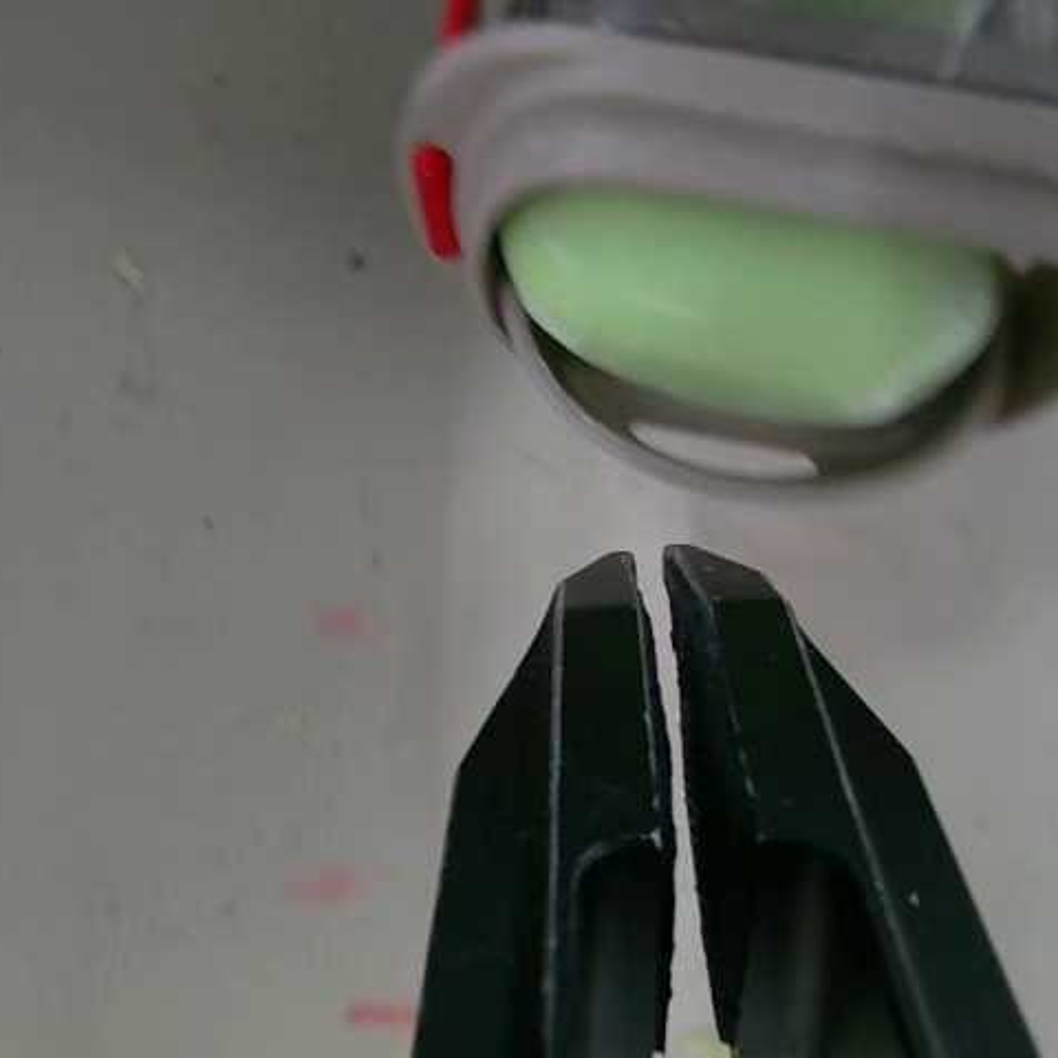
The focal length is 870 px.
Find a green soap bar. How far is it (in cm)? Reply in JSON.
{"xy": [739, 309], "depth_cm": 7.4}
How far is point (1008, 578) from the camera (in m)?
0.137
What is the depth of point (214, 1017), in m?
0.116
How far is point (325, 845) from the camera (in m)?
0.120
